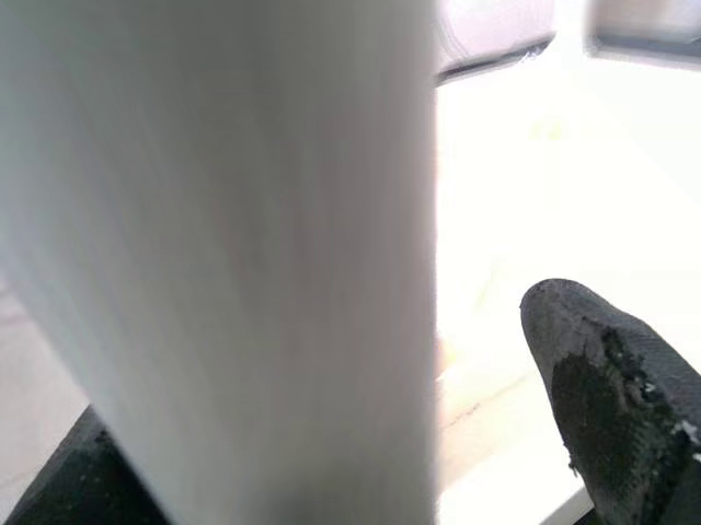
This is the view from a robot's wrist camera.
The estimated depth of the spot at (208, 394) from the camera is 2.2 inches.
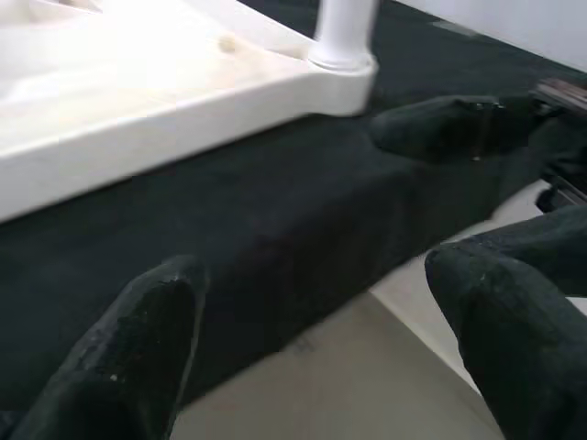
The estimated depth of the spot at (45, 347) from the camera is 6.3 inches.
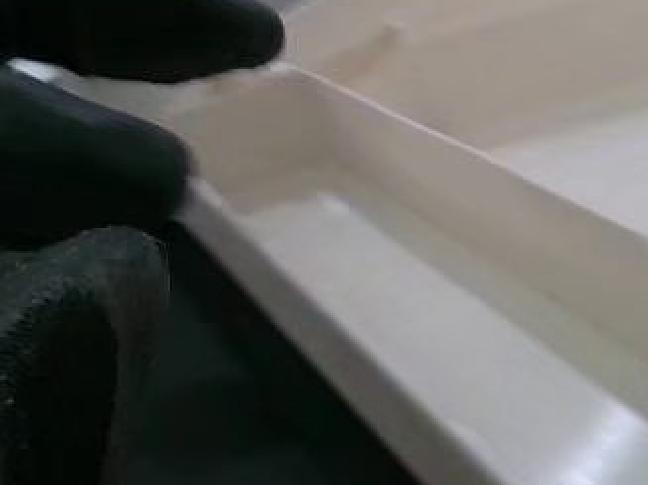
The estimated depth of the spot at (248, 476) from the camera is 6.6 inches.
